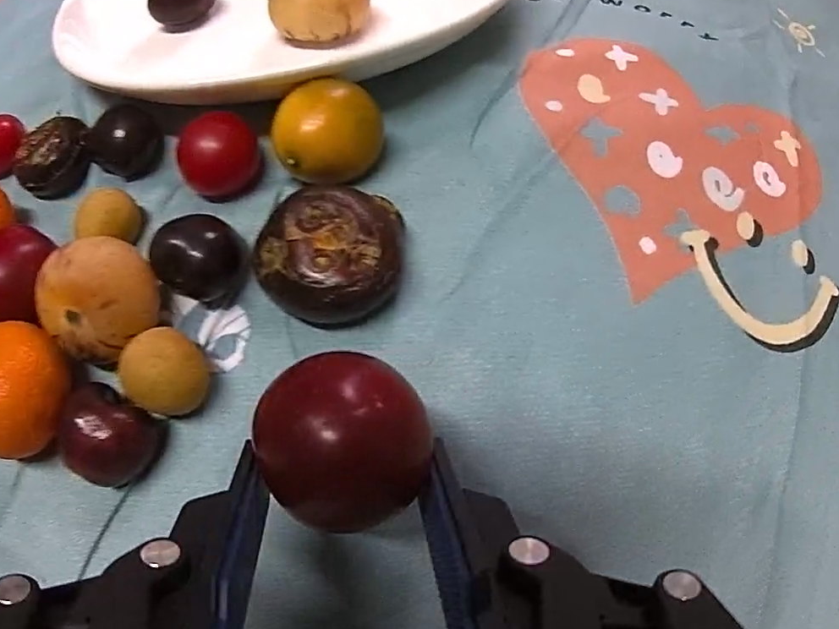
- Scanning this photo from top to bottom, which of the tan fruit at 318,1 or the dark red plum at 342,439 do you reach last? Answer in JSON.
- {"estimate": "the dark red plum"}
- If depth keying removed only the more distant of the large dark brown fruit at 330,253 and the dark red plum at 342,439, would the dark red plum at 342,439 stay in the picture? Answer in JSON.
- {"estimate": "yes"}
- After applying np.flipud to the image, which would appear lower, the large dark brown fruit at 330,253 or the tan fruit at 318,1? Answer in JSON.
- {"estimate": "the tan fruit"}
